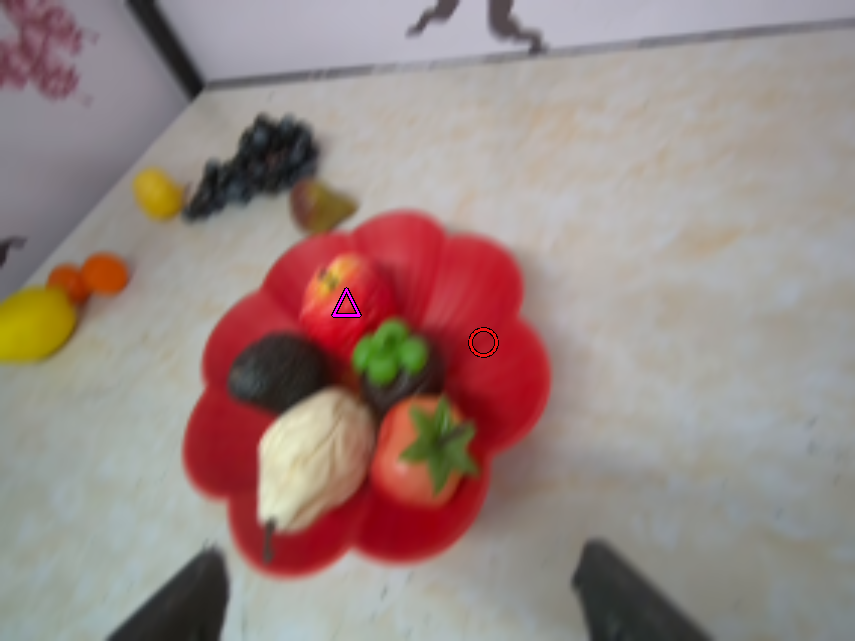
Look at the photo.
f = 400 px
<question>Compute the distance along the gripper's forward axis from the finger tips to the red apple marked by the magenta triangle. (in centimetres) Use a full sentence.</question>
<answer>The remaining forward travel before the fingers are even with the red apple marked by the magenta triangle is 19.8 centimetres.</answer>
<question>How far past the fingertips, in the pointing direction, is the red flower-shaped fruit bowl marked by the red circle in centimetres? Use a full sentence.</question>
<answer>To be level with the red flower-shaped fruit bowl marked by the red circle, the gripper must still advance 19.3 centimetres.</answer>
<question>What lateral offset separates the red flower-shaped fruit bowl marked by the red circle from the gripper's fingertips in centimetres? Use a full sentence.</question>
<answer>The arm's lateral step to align the jaws with the red flower-shaped fruit bowl marked by the red circle is 5.5 centimetres right.</answer>
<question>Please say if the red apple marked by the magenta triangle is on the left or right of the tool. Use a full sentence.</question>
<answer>To line up with the red apple marked by the magenta triangle, the gripper must shift left.</answer>
